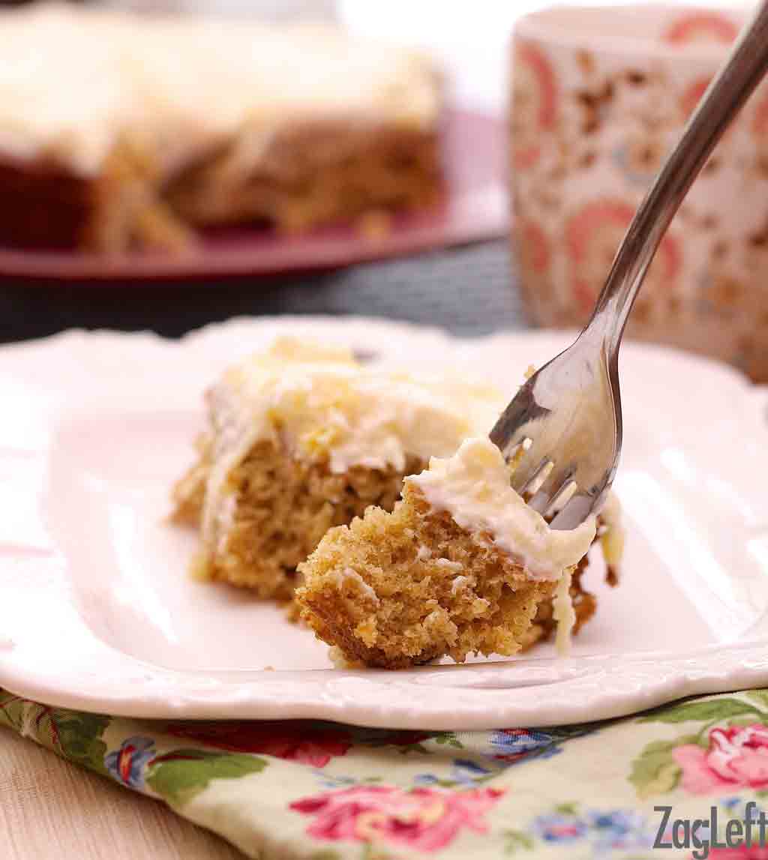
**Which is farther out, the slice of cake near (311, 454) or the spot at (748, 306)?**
spot at (748, 306)

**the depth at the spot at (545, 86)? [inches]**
21.8

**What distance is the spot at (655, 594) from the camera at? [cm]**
42.8

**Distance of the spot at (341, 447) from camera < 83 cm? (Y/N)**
Y

